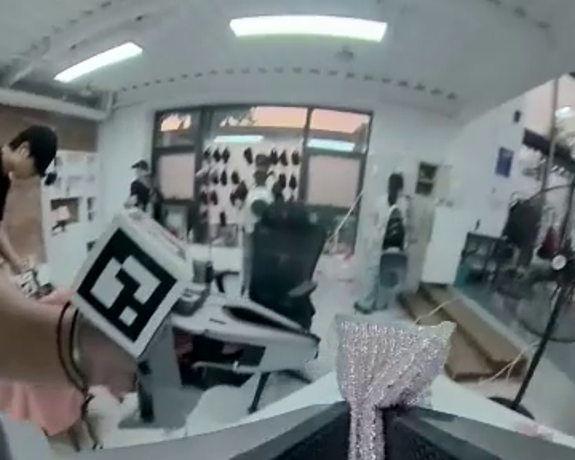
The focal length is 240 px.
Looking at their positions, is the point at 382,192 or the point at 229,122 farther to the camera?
the point at 229,122

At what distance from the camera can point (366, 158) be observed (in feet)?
10.738

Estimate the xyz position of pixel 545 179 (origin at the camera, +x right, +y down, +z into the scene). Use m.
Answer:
(3.986, -1.127, 2.532)

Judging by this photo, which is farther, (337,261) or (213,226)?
(213,226)

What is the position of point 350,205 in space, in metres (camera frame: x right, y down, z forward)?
(0.874, -0.371, 3.410)

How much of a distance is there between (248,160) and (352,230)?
1.793 metres

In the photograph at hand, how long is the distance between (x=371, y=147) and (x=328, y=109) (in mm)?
831

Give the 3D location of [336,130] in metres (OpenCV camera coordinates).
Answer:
(0.618, -1.422, 3.375)

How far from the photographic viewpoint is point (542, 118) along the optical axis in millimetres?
2492

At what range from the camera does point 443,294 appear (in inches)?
93.65

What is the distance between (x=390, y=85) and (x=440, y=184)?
5.067 ft

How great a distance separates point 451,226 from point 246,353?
3.150m

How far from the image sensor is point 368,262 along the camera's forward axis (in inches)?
107.90

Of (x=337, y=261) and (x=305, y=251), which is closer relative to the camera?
(x=305, y=251)

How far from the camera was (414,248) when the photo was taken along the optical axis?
2710 mm

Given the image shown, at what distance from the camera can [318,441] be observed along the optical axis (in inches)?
2.44

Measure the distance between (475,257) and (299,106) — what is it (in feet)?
10.905

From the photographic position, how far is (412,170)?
2694 millimetres

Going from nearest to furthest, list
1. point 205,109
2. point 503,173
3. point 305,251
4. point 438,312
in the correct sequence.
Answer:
point 305,251 → point 438,312 → point 503,173 → point 205,109

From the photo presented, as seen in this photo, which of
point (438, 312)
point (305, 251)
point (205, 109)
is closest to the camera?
point (305, 251)

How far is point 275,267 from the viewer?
1.568 meters

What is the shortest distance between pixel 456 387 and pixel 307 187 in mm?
3287

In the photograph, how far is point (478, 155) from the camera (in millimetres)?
2749
